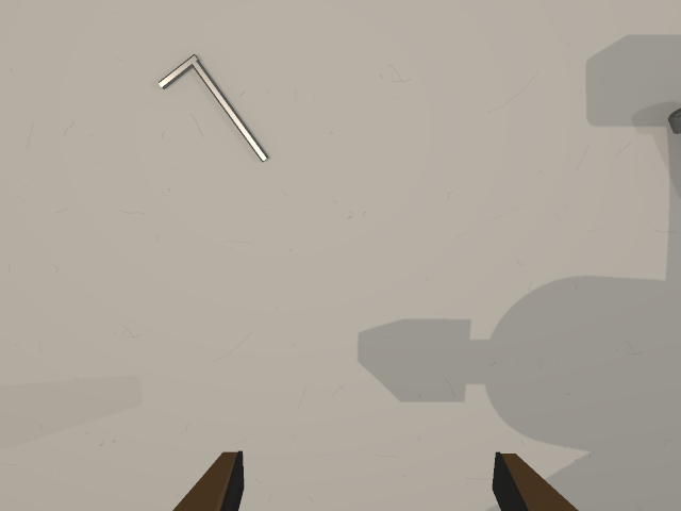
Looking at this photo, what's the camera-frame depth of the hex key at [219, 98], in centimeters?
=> 21.3
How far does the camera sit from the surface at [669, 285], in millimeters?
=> 236
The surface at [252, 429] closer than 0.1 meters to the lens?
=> no
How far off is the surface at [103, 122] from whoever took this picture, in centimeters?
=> 21.8
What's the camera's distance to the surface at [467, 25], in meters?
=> 0.209
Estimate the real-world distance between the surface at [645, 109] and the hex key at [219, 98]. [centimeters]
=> 17.8
